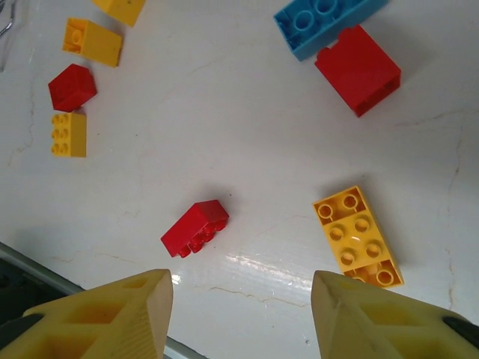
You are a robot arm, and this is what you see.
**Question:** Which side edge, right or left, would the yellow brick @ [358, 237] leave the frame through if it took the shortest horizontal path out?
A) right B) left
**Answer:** A

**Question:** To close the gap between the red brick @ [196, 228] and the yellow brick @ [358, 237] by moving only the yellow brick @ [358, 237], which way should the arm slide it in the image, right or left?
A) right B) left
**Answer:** B

